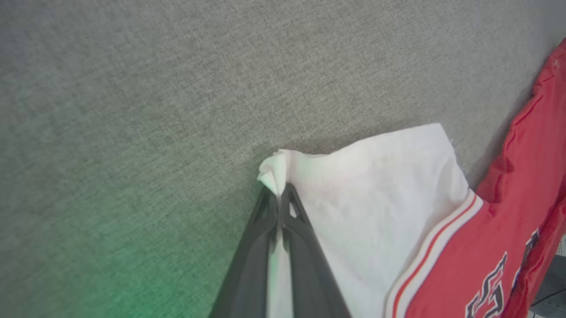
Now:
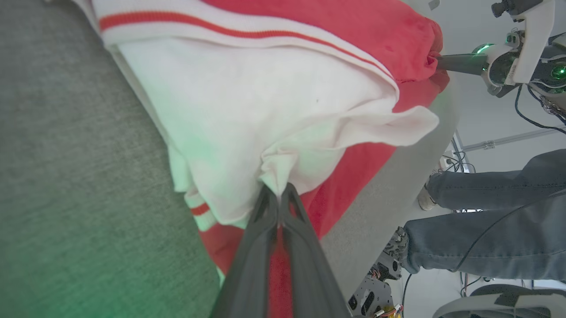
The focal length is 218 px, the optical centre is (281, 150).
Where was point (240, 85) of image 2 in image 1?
out of view
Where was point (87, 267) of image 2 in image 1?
out of view
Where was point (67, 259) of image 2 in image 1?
out of view
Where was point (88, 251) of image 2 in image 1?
out of view
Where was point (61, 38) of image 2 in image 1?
out of view
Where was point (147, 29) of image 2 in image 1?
out of view
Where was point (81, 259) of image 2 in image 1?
out of view
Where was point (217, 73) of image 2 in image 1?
out of view
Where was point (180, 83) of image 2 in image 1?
out of view
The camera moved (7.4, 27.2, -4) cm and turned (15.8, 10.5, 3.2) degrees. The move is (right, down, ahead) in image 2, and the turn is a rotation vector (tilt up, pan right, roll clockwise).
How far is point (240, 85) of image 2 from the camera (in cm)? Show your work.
Same point in image 1: out of view, so can't triangulate
Depth ≈ 10.3 cm
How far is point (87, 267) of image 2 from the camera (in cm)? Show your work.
Same point in image 1: out of view, so can't triangulate
Depth ≈ 7.3 cm
